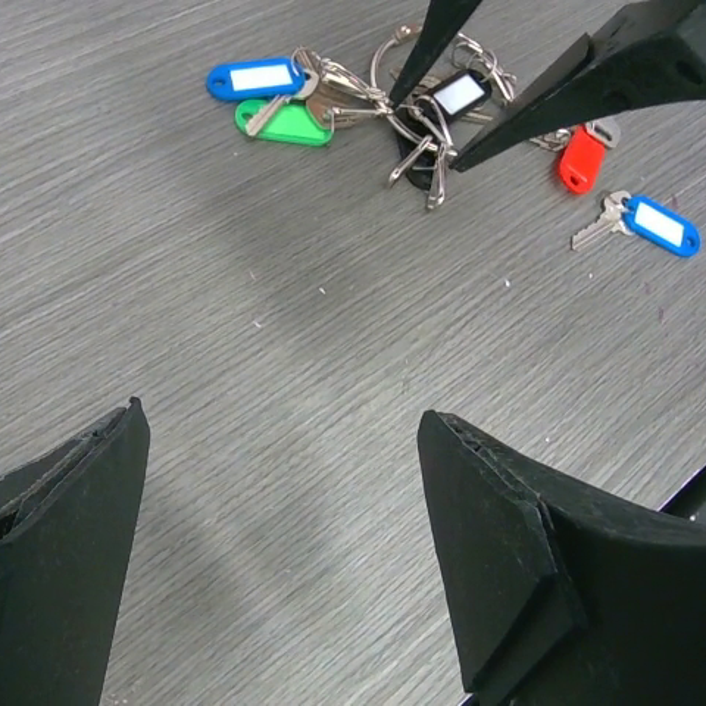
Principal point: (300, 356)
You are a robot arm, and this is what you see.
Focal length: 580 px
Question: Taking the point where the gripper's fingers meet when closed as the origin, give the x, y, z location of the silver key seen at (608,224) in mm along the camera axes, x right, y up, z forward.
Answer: (168, 89, 156)

